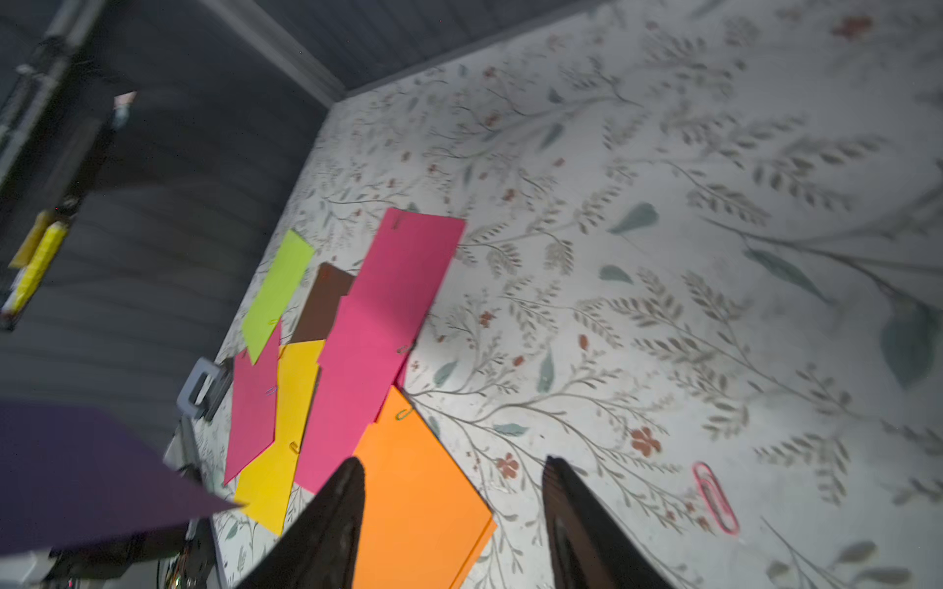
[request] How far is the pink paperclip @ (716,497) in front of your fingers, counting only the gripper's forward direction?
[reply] 0.040m
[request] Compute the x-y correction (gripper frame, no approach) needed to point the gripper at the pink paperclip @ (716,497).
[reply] 0.125m to the right / 0.068m down
